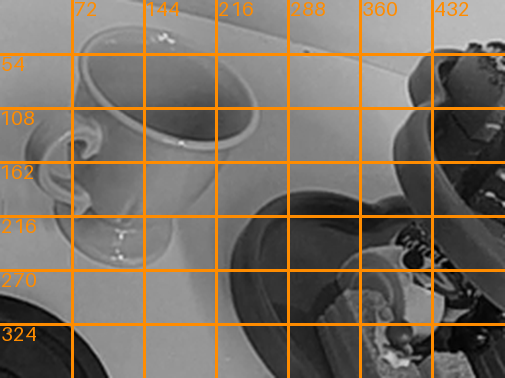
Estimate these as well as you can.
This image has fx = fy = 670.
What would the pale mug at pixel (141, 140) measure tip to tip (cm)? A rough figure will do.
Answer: 12 cm.
